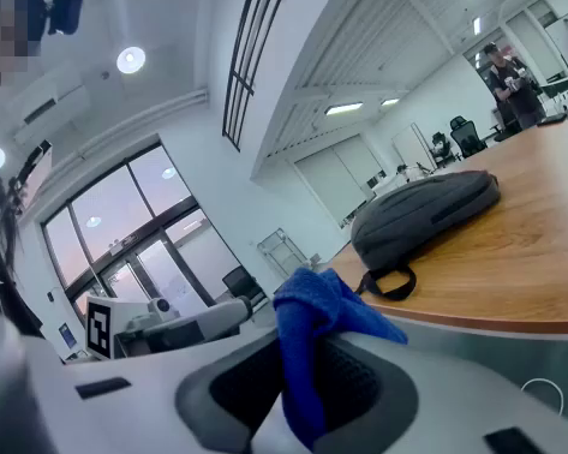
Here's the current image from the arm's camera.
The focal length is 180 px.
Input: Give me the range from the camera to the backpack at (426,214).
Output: Roughly 0.36 m from the viewpoint.
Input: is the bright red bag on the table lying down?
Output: the bag is dark grey, not red
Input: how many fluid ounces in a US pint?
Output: 16 fluid ounces
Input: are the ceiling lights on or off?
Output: on
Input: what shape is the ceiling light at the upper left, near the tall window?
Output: It's round.
